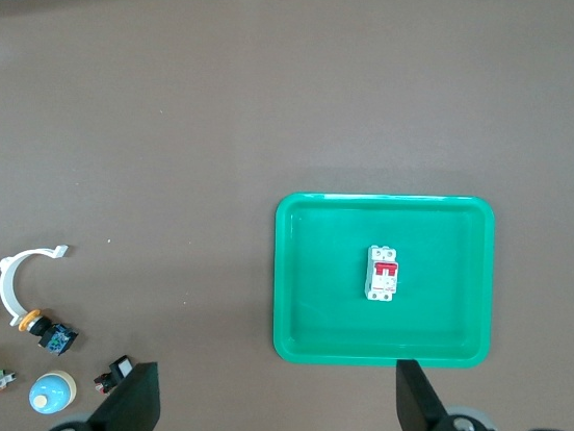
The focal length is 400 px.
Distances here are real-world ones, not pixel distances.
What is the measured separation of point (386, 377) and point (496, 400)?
18.1cm

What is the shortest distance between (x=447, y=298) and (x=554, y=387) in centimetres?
22.6

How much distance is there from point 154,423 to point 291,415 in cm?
56.8

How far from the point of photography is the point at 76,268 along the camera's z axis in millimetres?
669

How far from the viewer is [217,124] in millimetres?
649

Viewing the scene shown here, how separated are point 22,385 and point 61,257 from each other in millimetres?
226

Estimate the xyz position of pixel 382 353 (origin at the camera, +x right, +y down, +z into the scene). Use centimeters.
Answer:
(15.0, 21.6, 62.1)

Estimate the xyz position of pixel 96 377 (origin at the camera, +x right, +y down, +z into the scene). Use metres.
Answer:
(-0.315, 0.268, 0.670)

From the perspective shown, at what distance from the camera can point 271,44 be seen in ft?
2.099

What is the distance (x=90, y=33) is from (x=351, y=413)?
2.442 feet

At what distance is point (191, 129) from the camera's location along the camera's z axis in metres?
0.652

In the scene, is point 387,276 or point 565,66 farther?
point 565,66

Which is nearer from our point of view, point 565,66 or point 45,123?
point 565,66

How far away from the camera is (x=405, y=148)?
2.062 feet

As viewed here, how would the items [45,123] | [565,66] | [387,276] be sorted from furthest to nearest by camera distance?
[45,123], [565,66], [387,276]

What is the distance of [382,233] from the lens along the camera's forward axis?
0.634 meters

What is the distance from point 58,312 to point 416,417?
700mm

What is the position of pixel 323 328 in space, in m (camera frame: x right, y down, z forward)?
(0.060, 0.182, 0.643)

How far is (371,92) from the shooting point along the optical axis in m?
0.630

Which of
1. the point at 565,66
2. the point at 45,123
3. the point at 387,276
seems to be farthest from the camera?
the point at 45,123

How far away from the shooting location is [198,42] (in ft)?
2.126

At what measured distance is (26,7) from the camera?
2.184ft

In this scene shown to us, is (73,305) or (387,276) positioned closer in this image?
(387,276)
